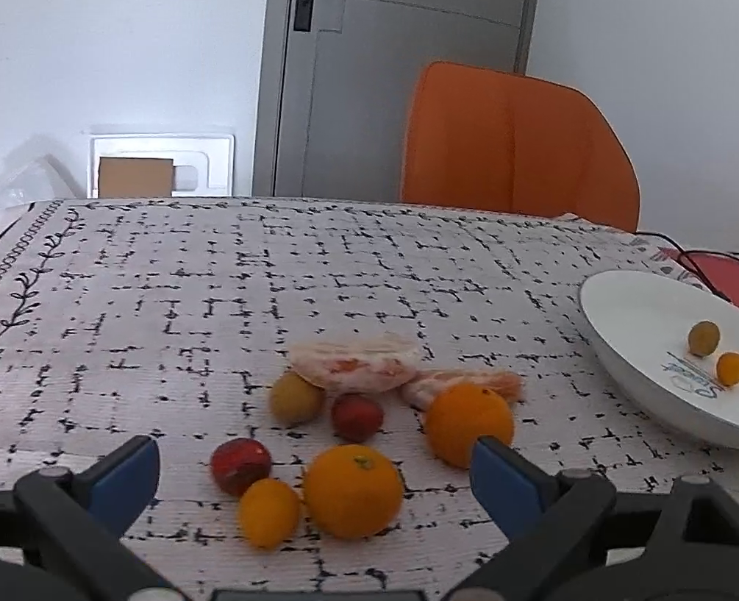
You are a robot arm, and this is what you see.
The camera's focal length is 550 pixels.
Query: The spot at x=499, y=41 is how far from the spot at x=693, y=489 in centimeters? Roughly is fine. Just the number.
Result: 177
Query: The spot at x=676, y=287 is how far from the spot at x=619, y=74 in centimeters? Roughly is fine. Just the number.
Result: 108
Query: The spot at x=16, y=12 is how far from the spot at x=703, y=224 in centimeters? Roughly is fine. Just the number.
Result: 189
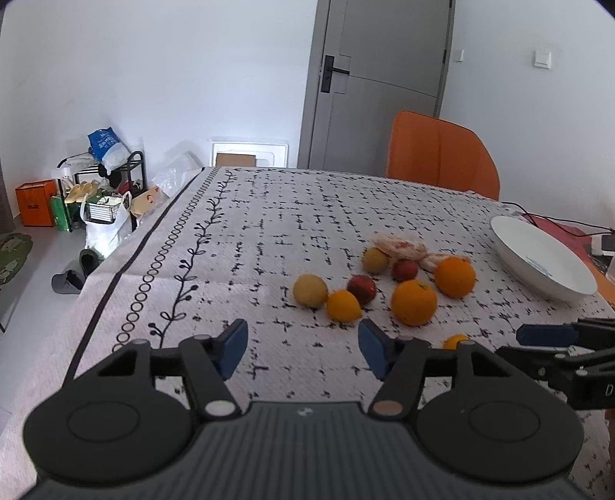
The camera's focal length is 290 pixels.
Query: The spot at x=236, y=132 is how far from the spot at x=130, y=256 in centimeters? Roughly is fine. Just the number.
Result: 147
Query: The spot at x=158, y=108 is how far from the spot at x=436, y=291 in centimeters? Roughly is fine. Just the number.
Result: 174
Query: The spot at x=439, y=49 is how far from the spot at x=457, y=222 in centimeters? Roughly is fine. Just the number.
Result: 159
